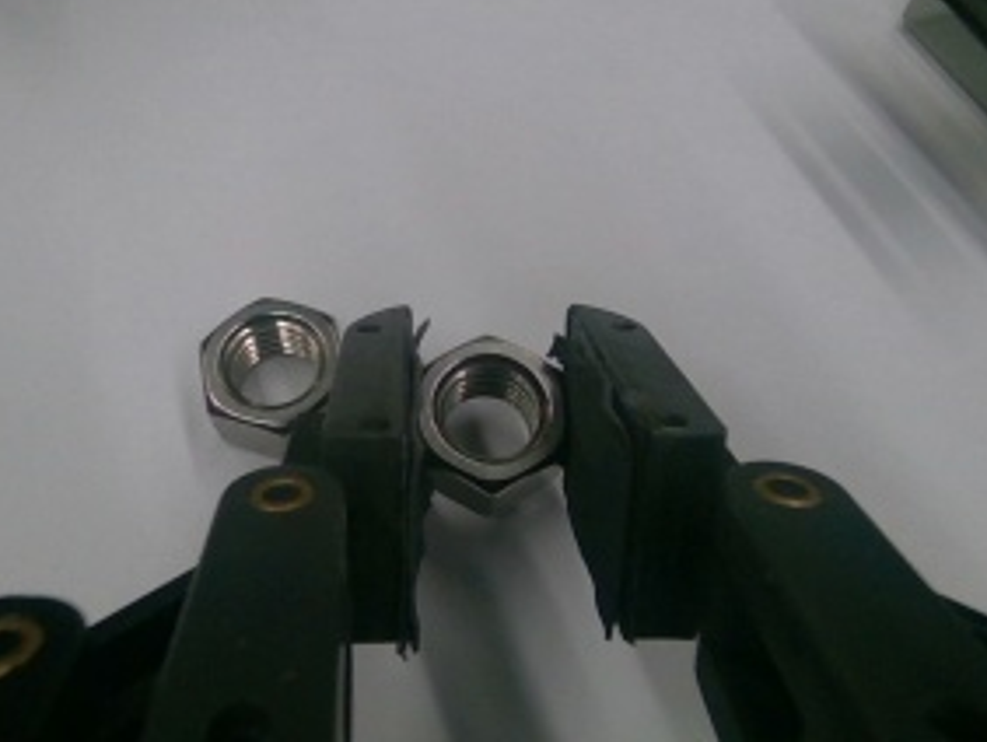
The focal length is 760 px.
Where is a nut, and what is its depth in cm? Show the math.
Location: (274, 330)
Opposite edges: (230, 437), (296, 306)
Size in the image = √((296 − 230)² + (437 − 306)²) = 147 px
Actual size ≈ 2.3 cm
Depth = focal length × actual size / size in the image = 760 × 2.3 / 147 = 11.9 cm
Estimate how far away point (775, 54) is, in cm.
16.4
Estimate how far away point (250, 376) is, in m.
0.123
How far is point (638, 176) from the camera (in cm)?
14.6
